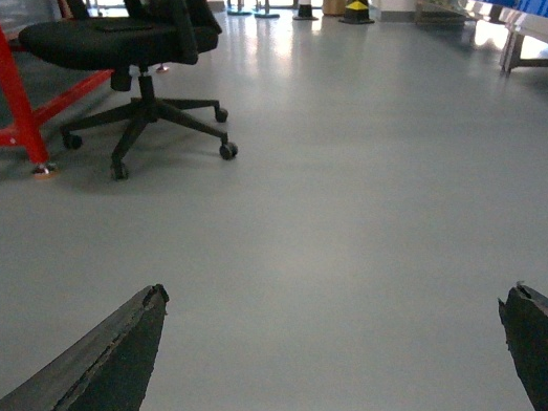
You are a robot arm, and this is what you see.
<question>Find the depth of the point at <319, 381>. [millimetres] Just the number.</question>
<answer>746</answer>
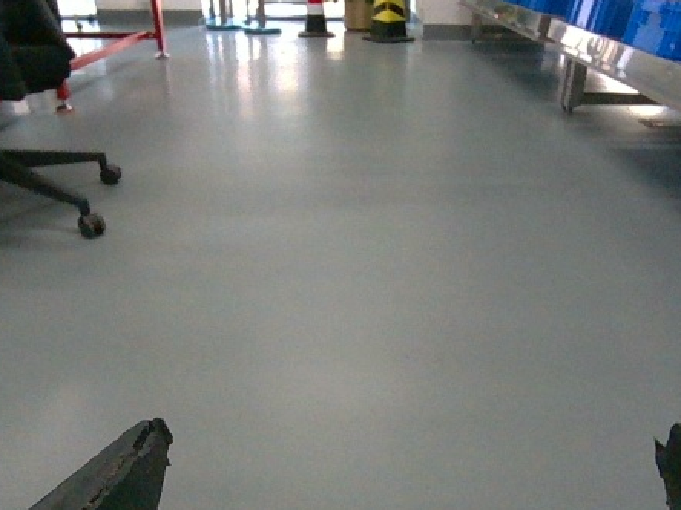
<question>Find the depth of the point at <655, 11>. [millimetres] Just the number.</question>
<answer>1712</answer>
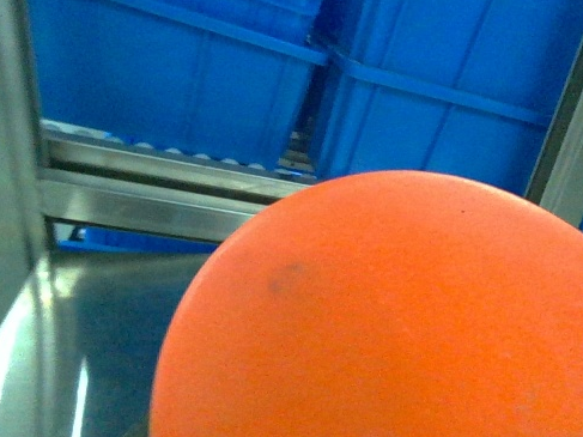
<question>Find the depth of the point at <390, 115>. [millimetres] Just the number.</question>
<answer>589</answer>
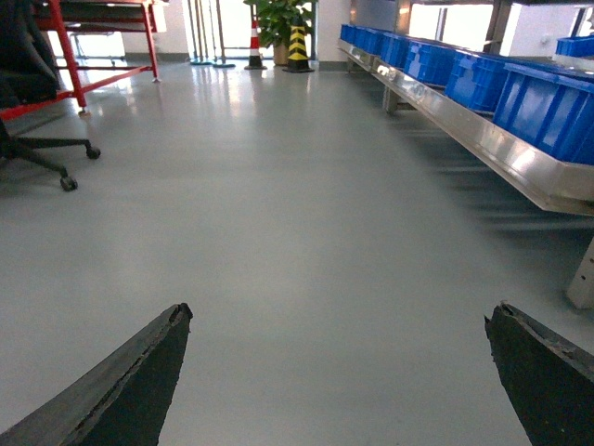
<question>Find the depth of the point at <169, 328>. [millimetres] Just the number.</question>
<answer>90</answer>
